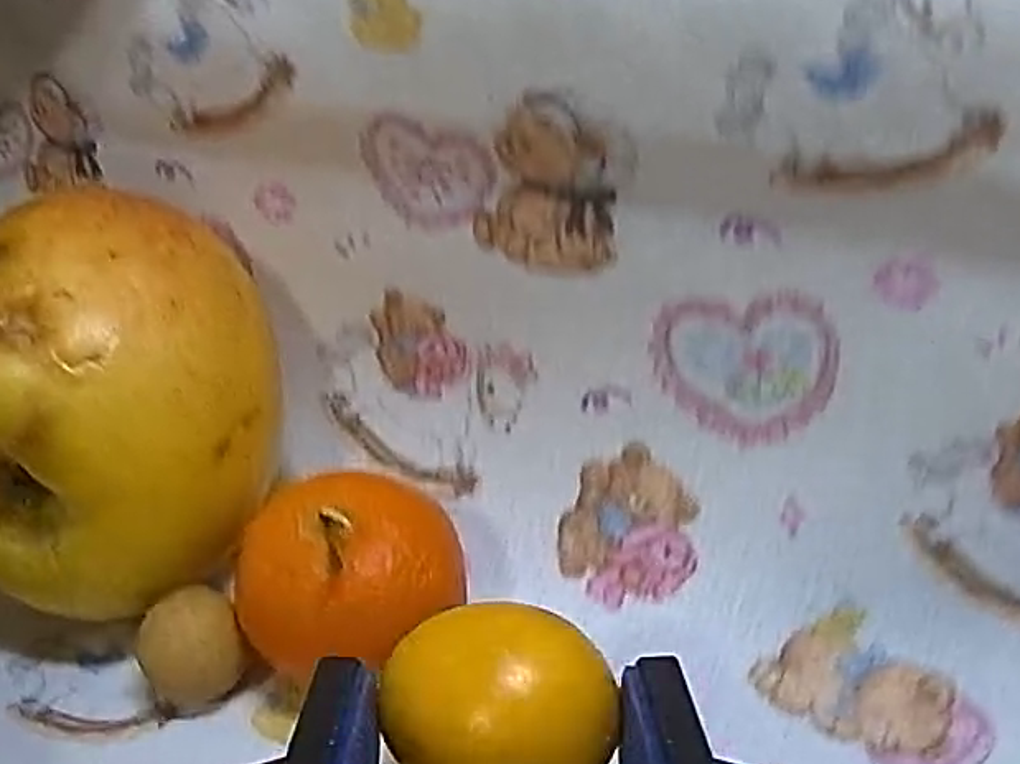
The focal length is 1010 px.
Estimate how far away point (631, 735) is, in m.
0.11
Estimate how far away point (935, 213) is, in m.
0.16
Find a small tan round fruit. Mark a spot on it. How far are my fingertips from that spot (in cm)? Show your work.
Where the fingertips would meet: at (506, 702), depth ≈ 12.9 cm
Small tan round fruit: at (190, 654), depth ≈ 18.7 cm
Forward = object depth - fingertip depth = 18.7 - 12.9 = 5.8 cm
Right of the fingertips ≈ -6.1 cm
Down from the fingertips ≈ 0.8 cm
Straight-line distance = √(forward² + right² + down²) = √(5.8² + (-6.1)² + 0.8²) = 8.5 cm
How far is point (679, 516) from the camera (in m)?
0.20
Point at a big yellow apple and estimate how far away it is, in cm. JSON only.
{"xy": [89, 358], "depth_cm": 17.3}
